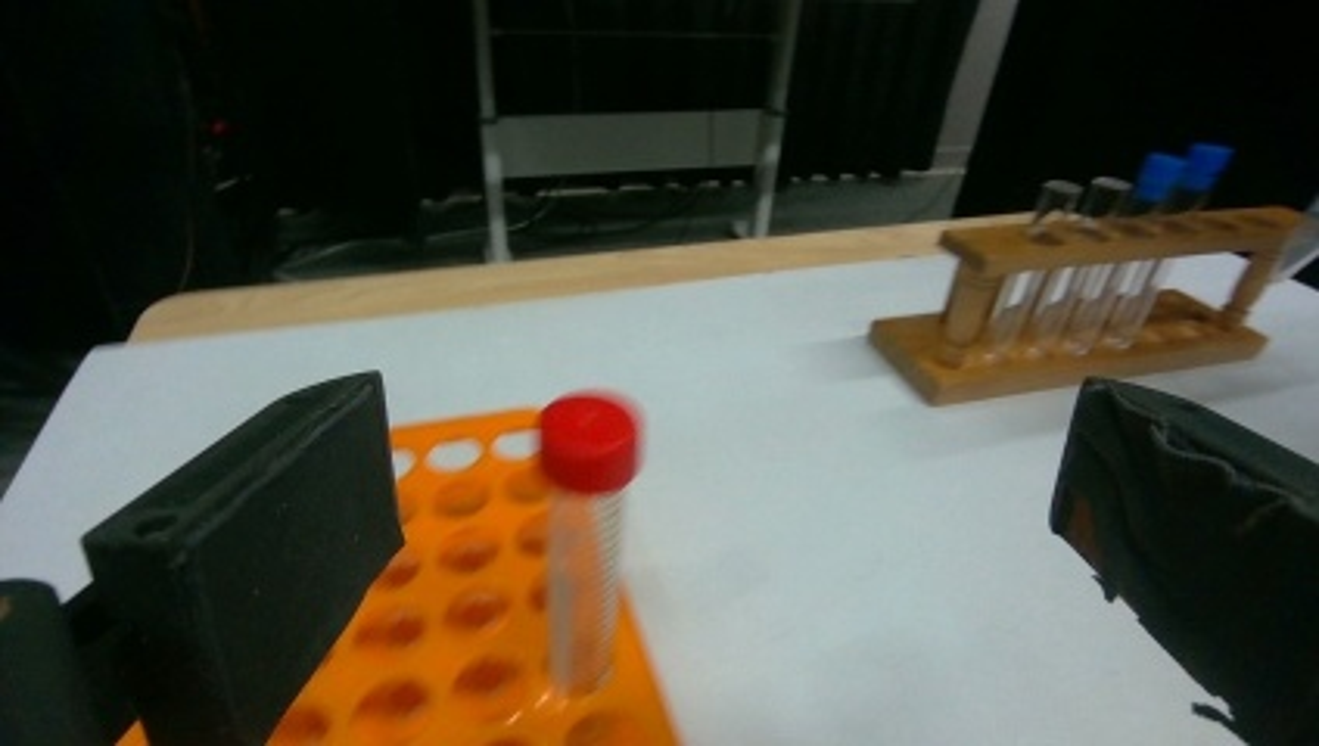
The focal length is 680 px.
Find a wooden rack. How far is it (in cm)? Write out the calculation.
Position in the image: (1193, 334)
Opposite edges: (874, 321), (1262, 294)
Size in pixels = sqrt((1262 - 874)^2 + (321 - 294)^2) = 389 px
Physical size ≈ 23.7 cm
Depth = focal length * physical size / size in pixels = 680 * 23.7 / 389 = 41.4 cm
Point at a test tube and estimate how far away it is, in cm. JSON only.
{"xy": [589, 421], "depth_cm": 13.3}
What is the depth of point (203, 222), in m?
1.262
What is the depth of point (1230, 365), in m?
0.407
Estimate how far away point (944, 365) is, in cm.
35.8
